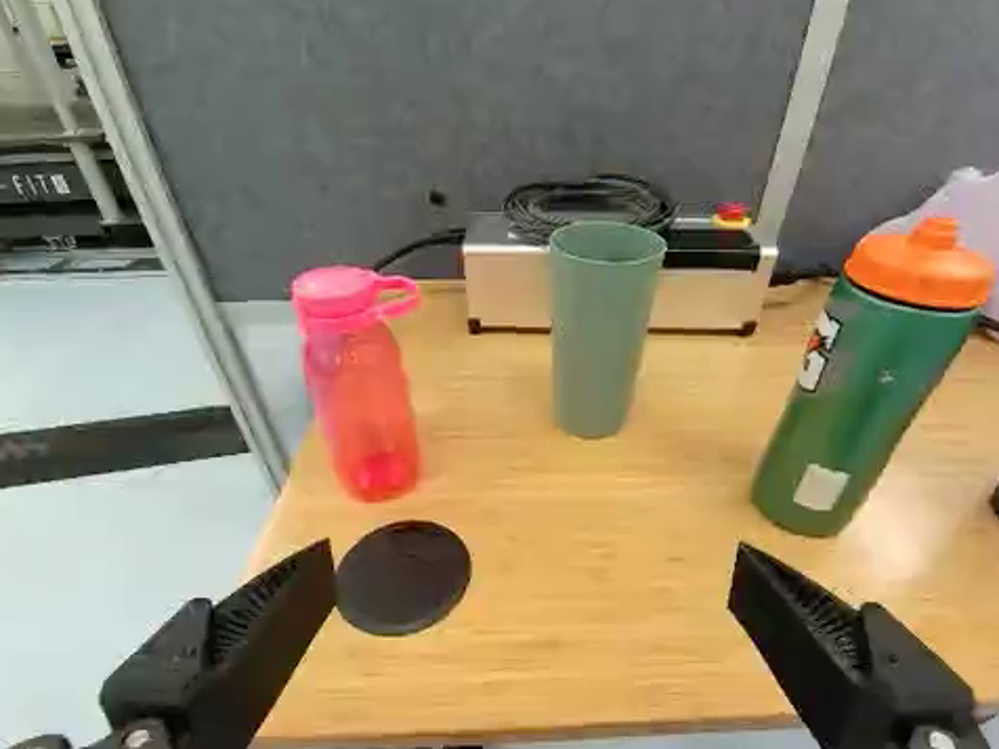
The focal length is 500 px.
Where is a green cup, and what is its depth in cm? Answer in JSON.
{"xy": [592, 292], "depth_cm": 35.4}
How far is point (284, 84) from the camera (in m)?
0.59
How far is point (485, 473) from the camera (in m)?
0.41
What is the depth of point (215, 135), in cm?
61.7
